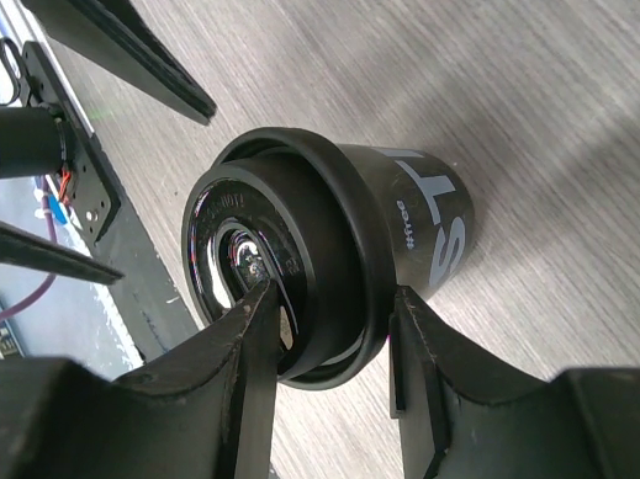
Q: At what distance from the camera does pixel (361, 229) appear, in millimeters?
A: 128 millimeters
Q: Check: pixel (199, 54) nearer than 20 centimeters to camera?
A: no
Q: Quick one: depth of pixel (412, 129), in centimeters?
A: 22.3 centimeters
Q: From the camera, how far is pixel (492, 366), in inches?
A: 3.2 inches
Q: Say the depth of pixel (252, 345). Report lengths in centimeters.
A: 9.3 centimeters
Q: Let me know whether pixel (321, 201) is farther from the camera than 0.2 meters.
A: no
